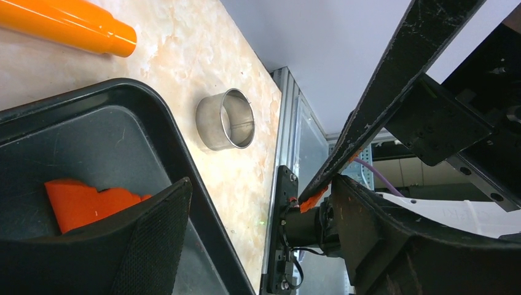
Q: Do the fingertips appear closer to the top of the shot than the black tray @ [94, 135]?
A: no
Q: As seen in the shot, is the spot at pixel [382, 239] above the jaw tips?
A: no
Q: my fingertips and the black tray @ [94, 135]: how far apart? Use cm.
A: 13.3 cm
